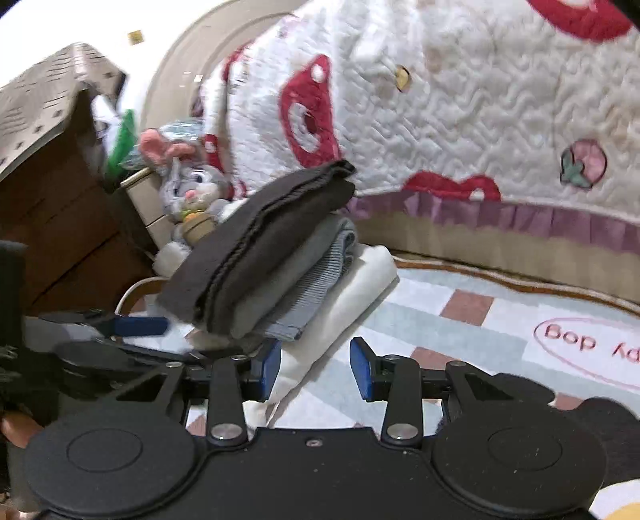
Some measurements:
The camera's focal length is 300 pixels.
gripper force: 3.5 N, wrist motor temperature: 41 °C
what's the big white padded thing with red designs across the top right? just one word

quilt

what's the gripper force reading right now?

3.5 N

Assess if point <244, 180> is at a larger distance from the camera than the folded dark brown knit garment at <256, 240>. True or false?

true

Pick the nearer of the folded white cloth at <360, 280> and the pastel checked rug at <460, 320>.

pastel checked rug

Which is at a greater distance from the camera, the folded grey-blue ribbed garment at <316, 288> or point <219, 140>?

point <219, 140>

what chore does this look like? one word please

folding

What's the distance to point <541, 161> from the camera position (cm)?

28.0

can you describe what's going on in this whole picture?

a black gripper with blue-tipped jaws is facing a stack of folded clothes on a patterned mat. behind the stack is a white quilted cover with red designs and a purple ruffled edge. some stuffed toys and a brown woven-looking container are off to the left.

